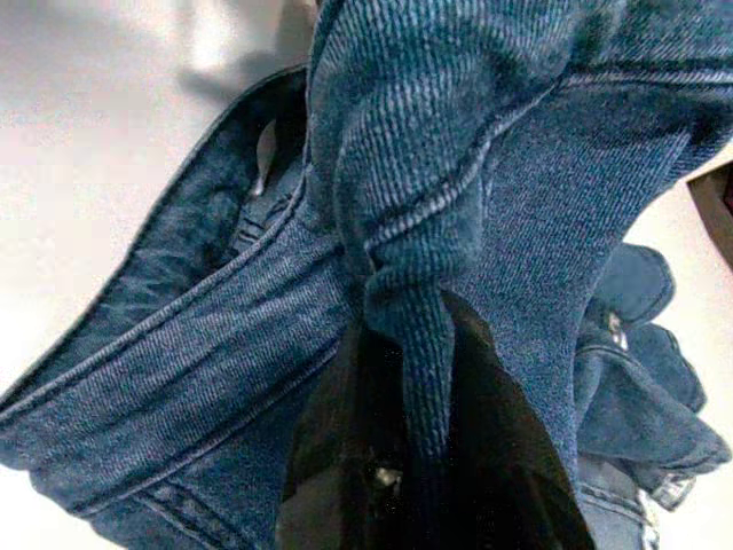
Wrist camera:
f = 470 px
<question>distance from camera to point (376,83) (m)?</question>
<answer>0.067 m, roughly.</answer>
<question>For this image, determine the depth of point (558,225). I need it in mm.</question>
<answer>111 mm from the camera.</answer>
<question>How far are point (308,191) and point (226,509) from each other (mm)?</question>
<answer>I get 77 mm.</answer>
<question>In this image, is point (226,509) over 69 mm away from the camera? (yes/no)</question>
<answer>yes</answer>
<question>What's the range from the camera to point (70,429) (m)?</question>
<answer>0.101 m or so.</answer>
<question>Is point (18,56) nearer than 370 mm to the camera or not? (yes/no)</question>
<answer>yes</answer>
